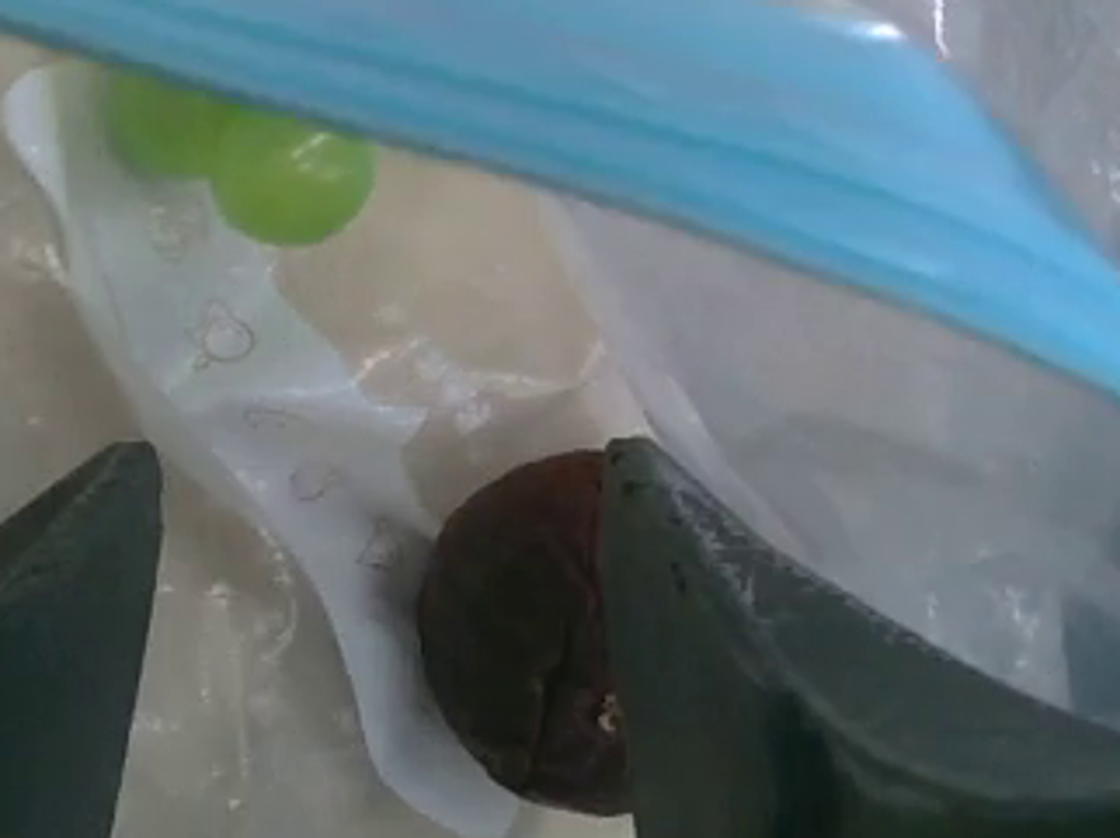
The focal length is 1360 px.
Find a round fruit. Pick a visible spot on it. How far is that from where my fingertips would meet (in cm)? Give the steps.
Where the fingertips would meet: pixel (377, 469), depth ≈ 14.8 cm
Round fruit: pixel (516, 662), depth ≈ 17.4 cm
Ahead = object depth - fingertip depth = 17.4 - 14.8 = 2.6 cm
Right of the fingertips ≈ 1.6 cm
Down from the fingertips ≈ 2.9 cm
Distance = √(ahead² + right² + down²) = √(2.6² + 1.6² + 2.9²) = 4.2 cm
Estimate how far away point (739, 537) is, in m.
0.112
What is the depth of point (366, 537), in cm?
18.5
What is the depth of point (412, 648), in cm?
18.6
